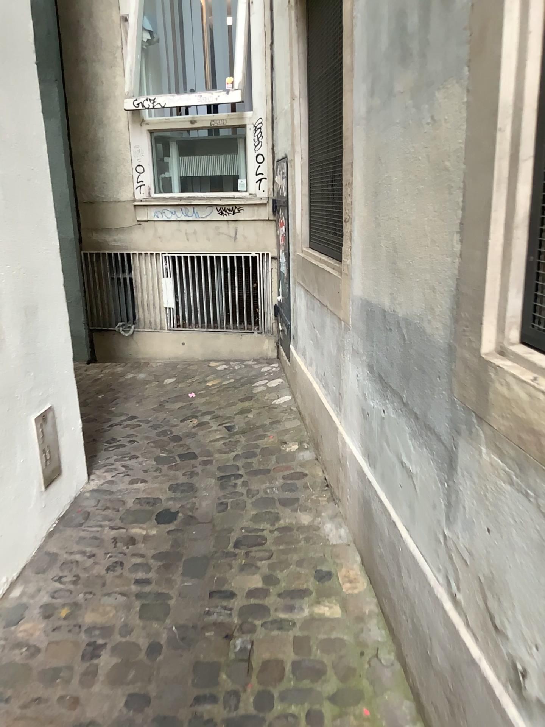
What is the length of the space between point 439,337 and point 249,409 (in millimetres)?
2387

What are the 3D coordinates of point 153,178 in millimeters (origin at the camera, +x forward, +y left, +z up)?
(4469, 874, 1308)

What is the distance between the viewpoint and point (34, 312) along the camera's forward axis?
227cm

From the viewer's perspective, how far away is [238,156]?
4.47m

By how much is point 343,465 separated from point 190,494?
76 cm

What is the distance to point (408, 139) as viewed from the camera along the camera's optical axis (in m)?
1.47

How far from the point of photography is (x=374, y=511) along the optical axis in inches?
77.2

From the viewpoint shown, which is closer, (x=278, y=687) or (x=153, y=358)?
(x=278, y=687)

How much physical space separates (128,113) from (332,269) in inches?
98.4

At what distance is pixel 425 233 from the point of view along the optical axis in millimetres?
1392

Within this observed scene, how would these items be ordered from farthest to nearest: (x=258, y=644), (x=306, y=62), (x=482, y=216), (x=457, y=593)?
(x=306, y=62) > (x=258, y=644) > (x=457, y=593) > (x=482, y=216)

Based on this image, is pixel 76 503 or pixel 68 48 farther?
pixel 68 48

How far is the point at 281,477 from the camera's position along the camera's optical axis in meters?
2.80

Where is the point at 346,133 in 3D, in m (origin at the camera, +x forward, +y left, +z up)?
(2.12, -0.26, 0.78)

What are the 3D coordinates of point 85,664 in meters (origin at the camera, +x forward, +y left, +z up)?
(1.77, 0.55, -0.91)

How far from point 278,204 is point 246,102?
2.53ft

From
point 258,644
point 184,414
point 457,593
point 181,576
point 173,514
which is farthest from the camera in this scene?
point 184,414

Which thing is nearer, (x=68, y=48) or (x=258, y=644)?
(x=258, y=644)

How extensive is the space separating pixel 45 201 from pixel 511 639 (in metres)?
2.04

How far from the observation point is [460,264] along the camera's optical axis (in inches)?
47.5

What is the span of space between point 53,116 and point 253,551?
142 inches

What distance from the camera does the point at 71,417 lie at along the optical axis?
2.58 m

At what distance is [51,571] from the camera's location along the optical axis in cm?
217
